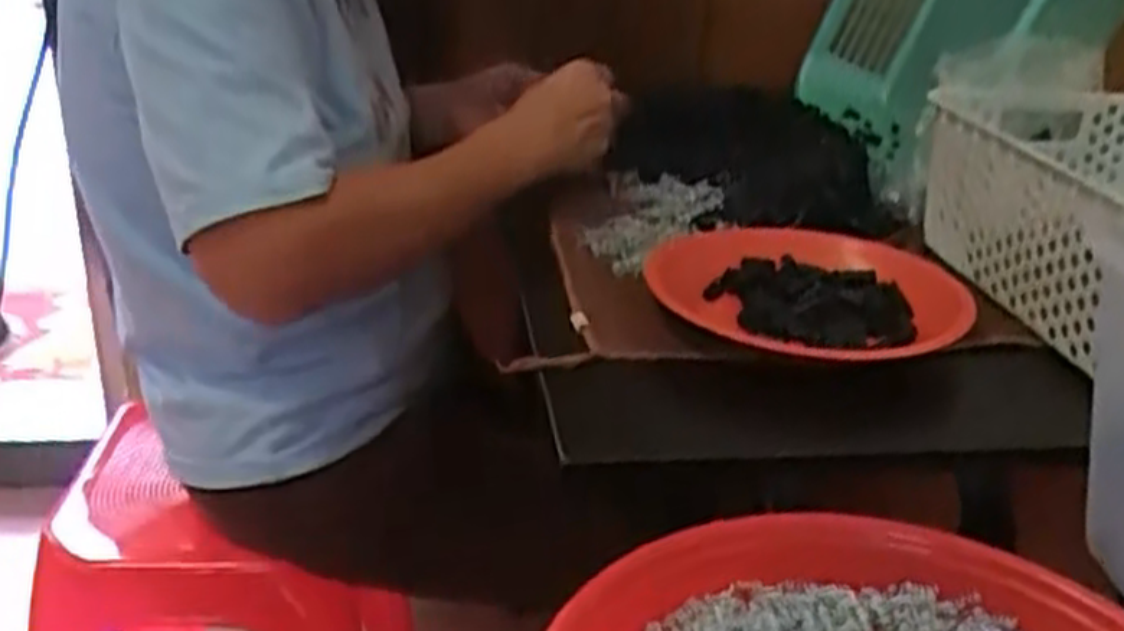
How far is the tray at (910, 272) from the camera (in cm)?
69.4
